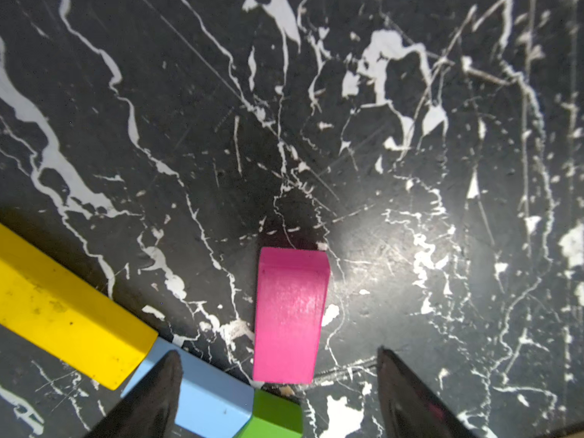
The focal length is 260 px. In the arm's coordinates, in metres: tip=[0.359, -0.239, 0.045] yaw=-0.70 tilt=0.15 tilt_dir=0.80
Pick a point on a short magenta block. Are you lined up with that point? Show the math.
Short magenta block: pixel (290, 313)
Spot straight below the gripper: (281, 337)
Error right in the image ≈ 0.004 m
Error up in the image ≈ 0.011 m
Image right, in the arm's axes = (cos(yaw), sin(yaw)) = (cos(-0.70), sin(-0.70)) = (0.765, -0.644)
Image up, in the arm's axes = (-sin(yaw), cos(yaw)) = (0.644, 0.765)
Move = error right * image right + error up * image up = 0.004 * (0.765, -0.644) + 0.011 * (0.644, 0.765) = (0.010, 0.006) m
New position = tip + move = (0.359, -0.239) + (0.010, 0.006) = (0.369, -0.233) m
Distance to move = sqrt(0.010^2 + 0.006^2) = 0.012 m
Lined up (within 0.02 m)? 0.012 < 0.02, so yes
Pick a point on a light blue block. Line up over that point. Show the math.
Light blue block: pixel (212, 405)
Spot straight below the gripper: (281, 337)
Error right in the image ≈ -0.034 m
Error up in the image ≈ -0.044 m
Image right, in the arm's axes = (cos(yaw), sin(yaw)) = (cos(-0.70), sin(-0.70)) = (0.765, -0.644)
Image up, in the arm's axes = (-sin(yaw), cos(yaw)) = (0.644, 0.765)
Move = error right * image right + error up * image up = -0.034 * (0.765, -0.644) + (-0.044) * (0.644, 0.765) = (-0.054, -0.012) m
New position = tip + move = (0.359, -0.239) + (-0.054, -0.012) = (0.305, -0.251) m
Distance to move = sqrt((-0.054)^2 + (-0.012)^2) = 0.055 m
Lined up before moving (within 0.02 m)? 0.055 >= 0.02, so no
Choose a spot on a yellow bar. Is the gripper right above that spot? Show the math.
Yellow bar: pixel (38, 298)
Spot straight below the gripper: (281, 337)
Error right in the image ≈ -0.102 m
Error up in the image ≈ 0.015 m
Image right, in the arm's axes = (cos(yaw), sin(yaw)) = (cos(-0.70), sin(-0.70)) = (0.765, -0.644)
Image up, in the arm's axes = (-sin(yaw), cos(yaw)) = (0.644, 0.765)
Move = error right * image right + error up * image up = -0.102 * (0.765, -0.644) + 0.015 * (0.644, 0.765) = (-0.068, 0.077) m
New position = tip + move = (0.359, -0.239) + (-0.068, 0.077) = (0.291, -0.162) m
Distance to move = sqrt((-0.068)^2 + 0.077^2) = 0.103 m
Lined up (within 0.02 m)? 0.103 >= 0.02, so no
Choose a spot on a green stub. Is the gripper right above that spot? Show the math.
Green stub: pixel (271, 424)
Spot straight below the gripper: (281, 337)
Error right in the image ≈ -0.005 m
Error up in the image ≈ -0.058 m
Image right, in the arm's axes = (cos(yaw), sin(yaw)) = (cos(-0.70), sin(-0.70)) = (0.765, -0.644)
Image up, in the arm's axes = (-sin(yaw), cos(yaw)) = (0.644, 0.765)
Move = error right * image right + error up * image up = -0.005 * (0.765, -0.644) + (-0.058) * (0.644, 0.765) = (-0.041, -0.041) m
New position = tip + move = (0.359, -0.239) + (-0.041, -0.041) = (0.318, -0.280) m
Distance to move = sqrt((-0.041)^2 + (-0.041)^2) = 0.058 m
Lined up (within 0.02 m)? 0.058 >= 0.02, so no
